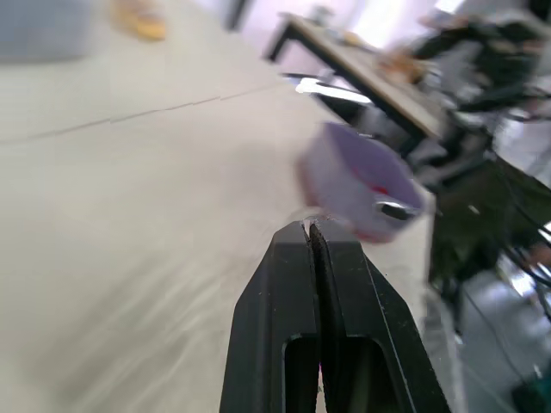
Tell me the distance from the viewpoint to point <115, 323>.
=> 20.9 centimetres
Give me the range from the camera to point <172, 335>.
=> 22.1 centimetres
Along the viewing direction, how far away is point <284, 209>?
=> 39.3 centimetres
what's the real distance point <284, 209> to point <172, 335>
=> 20.5 centimetres
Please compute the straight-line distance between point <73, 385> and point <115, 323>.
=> 4.0 centimetres
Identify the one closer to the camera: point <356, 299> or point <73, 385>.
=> Point <356, 299>
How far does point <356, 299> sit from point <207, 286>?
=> 21.5 centimetres
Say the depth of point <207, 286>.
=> 26.1 centimetres
